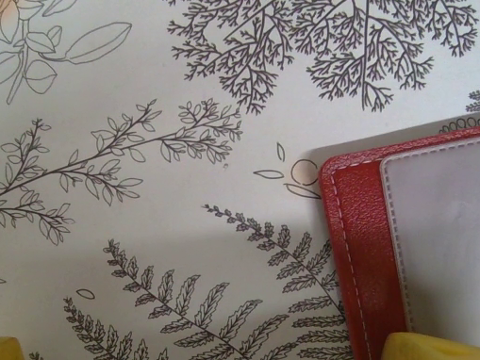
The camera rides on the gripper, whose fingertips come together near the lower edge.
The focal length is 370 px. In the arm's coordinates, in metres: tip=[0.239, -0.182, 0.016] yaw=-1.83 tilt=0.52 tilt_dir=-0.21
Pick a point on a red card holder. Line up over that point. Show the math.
Red card holder: at (350, 176)
Where the gripper would land: (204, 346)
Gap right in the image ≈ 0.038 m
Gap up in the image ≈ 0.044 m
Image right, in the arm's axes = (cos(yaw), sin(yaw)) = (cos(-1.83), sin(-1.83)) = (-0.256, -0.967)
Image up, in the arm's axes = (-sin(yaw), cos(yaw)) = (0.967, -0.256)
Move = gap right × image right + gap up × image up = 0.038 × (-0.256, -0.967) + 0.044 × (0.967, -0.256) = (0.033, -0.048) m
Target = tip + move = (0.239, -0.182) + (0.033, -0.048) = (0.272, -0.230) m
Length of the move = √(0.033² + (-0.048)²) = 0.058 m
Lined up before the move (within 0.02 m)? 0.058 ≥ 0.02, so no
